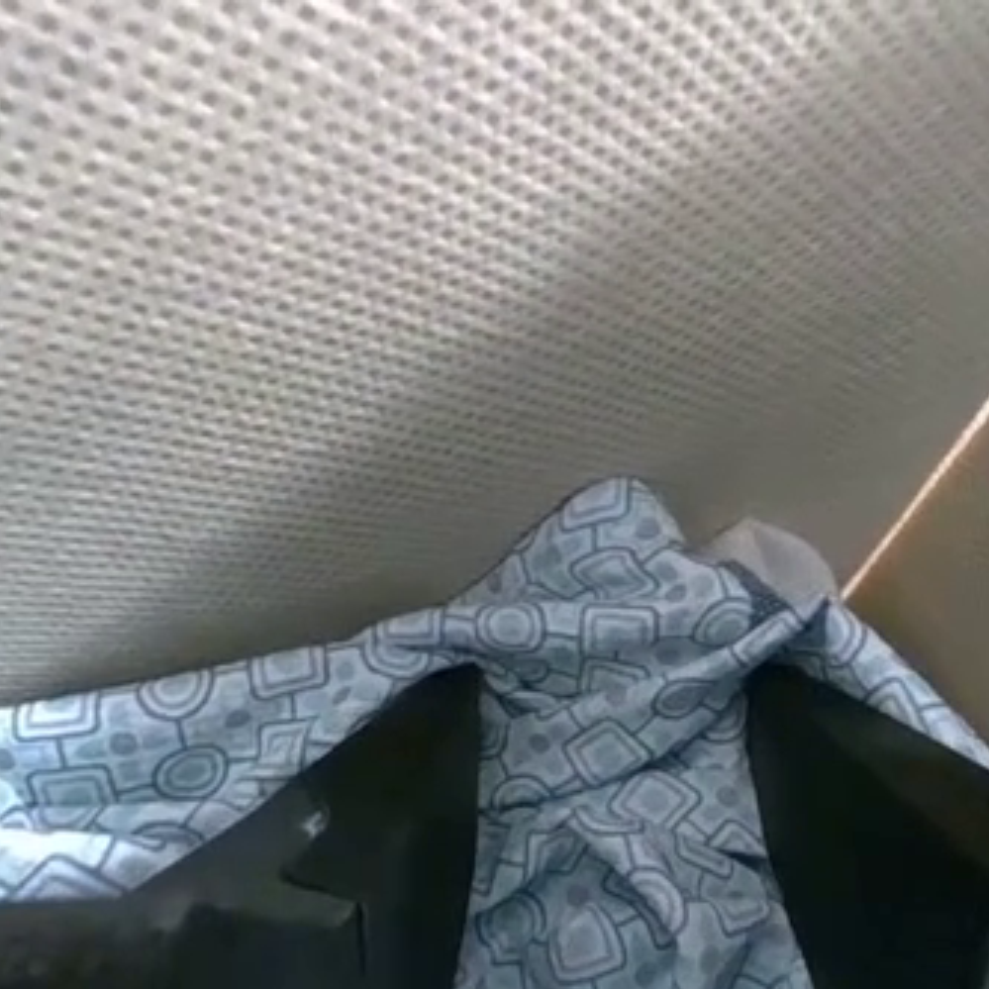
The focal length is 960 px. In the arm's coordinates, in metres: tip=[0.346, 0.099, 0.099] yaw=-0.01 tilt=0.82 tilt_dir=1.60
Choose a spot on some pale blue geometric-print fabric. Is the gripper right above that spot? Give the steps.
Pale blue geometric-print fabric: at (583, 669)
Going straight down, the gripper lands at: (622, 700)
Error right in the picture ≈ -0.005 m
Error up in the picture ≈ 0.001 m
Picture right, in the arm's axes = (cos(yaw), sin(yaw)) = (cos(-0.01), sin(-0.01)) = (1.000, -0.010)
Picture up, in the arm's axes = (-sin(yaw), cos(yaw)) = (0.010, 1.000)
Move = error right × picture right + error up × picture up = -0.005 × (1.000, -0.010) + 0.001 × (0.010, 1.000) = (-0.005, 0.001) m
Target = tip + move = (0.346, 0.099) + (-0.005, 0.001) = (0.341, 0.100) m
Length of the move = √((-0.005)² + 0.001²) = 0.005 m
Lined up (within 0.02 m)? 0.005 < 0.02, so yes
